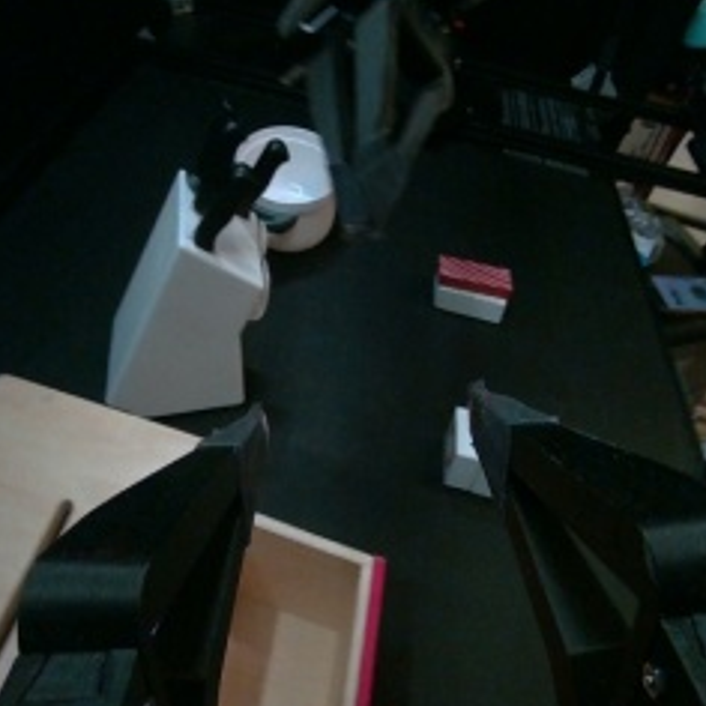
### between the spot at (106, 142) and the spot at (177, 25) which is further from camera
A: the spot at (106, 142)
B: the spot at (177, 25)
B

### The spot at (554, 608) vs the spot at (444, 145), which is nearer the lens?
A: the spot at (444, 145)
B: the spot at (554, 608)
B

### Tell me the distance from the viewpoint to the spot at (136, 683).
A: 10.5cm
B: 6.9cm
B

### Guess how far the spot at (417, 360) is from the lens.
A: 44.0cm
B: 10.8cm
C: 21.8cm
A

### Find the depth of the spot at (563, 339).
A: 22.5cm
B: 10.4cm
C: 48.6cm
C

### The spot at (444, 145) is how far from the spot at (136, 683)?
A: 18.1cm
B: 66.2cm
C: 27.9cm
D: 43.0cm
B

